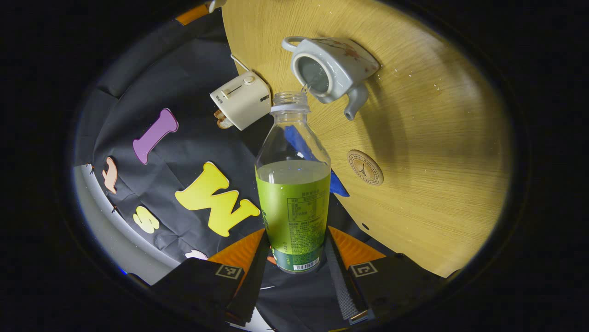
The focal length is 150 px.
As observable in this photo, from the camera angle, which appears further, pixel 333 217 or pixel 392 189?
pixel 333 217

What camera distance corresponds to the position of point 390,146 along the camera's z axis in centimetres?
18.0

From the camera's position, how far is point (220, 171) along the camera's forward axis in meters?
0.559

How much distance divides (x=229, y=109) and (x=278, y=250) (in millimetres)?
370

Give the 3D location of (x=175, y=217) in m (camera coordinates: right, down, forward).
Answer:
(-0.646, 0.297, 0.563)

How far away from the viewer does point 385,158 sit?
0.680ft

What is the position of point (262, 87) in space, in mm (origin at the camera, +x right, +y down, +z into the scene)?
(-86, -249, 333)

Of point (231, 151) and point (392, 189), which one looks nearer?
point (392, 189)

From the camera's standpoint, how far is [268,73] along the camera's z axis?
0.961 feet

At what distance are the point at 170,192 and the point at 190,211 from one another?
0.499 ft

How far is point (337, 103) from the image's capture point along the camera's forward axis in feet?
0.693

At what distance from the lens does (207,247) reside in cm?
60.7

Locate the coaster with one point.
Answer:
(365,167)

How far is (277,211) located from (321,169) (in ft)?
0.151

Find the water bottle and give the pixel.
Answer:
(293, 184)

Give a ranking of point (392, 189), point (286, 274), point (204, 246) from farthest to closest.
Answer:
point (286, 274)
point (204, 246)
point (392, 189)

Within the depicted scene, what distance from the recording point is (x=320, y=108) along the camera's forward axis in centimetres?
26.2

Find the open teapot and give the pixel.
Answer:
(331, 69)

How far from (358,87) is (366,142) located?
0.487 feet

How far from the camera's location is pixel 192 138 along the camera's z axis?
51.4 centimetres
